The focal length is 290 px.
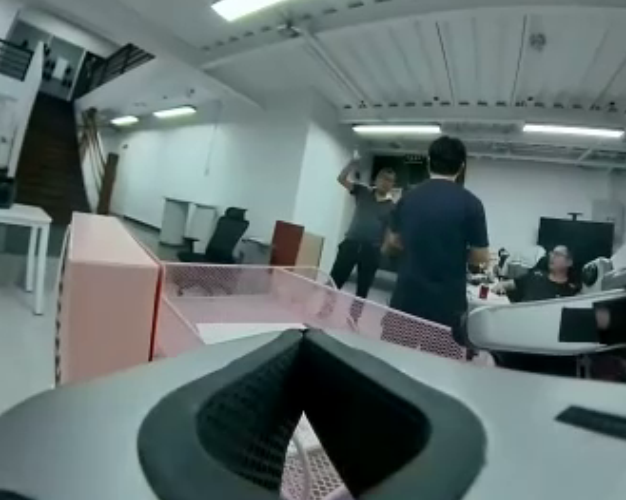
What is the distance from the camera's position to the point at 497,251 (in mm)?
4366

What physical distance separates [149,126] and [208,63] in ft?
10.63

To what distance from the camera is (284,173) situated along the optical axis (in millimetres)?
3675

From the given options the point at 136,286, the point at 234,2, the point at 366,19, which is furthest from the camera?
the point at 366,19

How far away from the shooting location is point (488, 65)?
2.24 metres

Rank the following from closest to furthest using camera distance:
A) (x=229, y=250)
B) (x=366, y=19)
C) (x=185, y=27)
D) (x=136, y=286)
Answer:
(x=136, y=286) < (x=366, y=19) < (x=185, y=27) < (x=229, y=250)

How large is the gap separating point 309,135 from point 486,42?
7.628 feet

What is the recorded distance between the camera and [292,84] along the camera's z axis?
345.5 cm

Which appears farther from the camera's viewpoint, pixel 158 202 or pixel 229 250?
pixel 158 202

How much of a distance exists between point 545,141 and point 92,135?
7696 millimetres

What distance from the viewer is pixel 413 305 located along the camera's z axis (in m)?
1.49

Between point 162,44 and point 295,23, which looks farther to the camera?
point 162,44

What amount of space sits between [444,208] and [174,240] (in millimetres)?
4010

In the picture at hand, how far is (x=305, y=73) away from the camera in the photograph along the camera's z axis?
3094 mm

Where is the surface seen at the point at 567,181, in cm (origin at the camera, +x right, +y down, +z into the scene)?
(420.6, -91.6, 377.4)

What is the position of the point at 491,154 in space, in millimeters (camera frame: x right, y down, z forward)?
(2944, -1437, 4096)

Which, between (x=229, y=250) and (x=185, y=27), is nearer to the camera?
(x=185, y=27)

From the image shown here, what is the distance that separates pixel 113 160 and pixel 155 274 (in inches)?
198.69

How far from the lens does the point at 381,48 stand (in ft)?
7.72

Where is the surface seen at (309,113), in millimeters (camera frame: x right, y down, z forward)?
(-41, -1801, 3492)

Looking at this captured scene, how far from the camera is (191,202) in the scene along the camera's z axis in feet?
13.73

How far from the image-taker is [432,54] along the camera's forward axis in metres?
2.27

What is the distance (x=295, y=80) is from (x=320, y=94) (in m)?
0.42
